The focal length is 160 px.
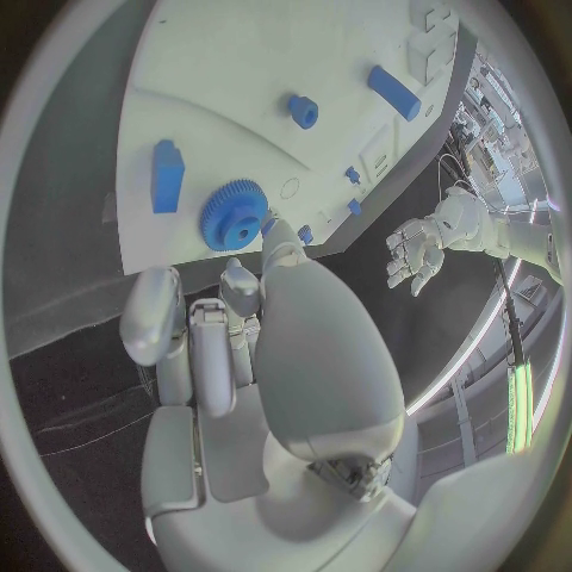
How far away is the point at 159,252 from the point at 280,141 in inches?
4.58

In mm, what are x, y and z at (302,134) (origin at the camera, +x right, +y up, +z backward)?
(15, 84, -92)

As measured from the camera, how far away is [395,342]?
0.884 metres

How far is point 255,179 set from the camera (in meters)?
0.121

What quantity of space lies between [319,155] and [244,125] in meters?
0.077

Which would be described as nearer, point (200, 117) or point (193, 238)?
point (200, 117)

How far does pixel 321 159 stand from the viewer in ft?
0.408

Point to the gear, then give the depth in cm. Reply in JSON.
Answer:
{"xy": [232, 215], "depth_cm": 11.5}

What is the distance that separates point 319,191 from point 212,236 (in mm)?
144

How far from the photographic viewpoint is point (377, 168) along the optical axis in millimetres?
208

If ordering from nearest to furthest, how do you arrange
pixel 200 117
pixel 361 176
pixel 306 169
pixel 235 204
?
1. pixel 200 117
2. pixel 235 204
3. pixel 306 169
4. pixel 361 176

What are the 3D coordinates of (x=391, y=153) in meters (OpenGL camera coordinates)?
(0.186, 0.178, -0.196)

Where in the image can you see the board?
(238, 61)

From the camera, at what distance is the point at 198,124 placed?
63 millimetres

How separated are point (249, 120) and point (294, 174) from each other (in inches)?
3.26

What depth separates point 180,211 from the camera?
99 mm

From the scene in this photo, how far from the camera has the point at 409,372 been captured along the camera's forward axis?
0.845 meters

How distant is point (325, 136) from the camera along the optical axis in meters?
0.104

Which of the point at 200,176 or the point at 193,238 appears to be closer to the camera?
the point at 200,176
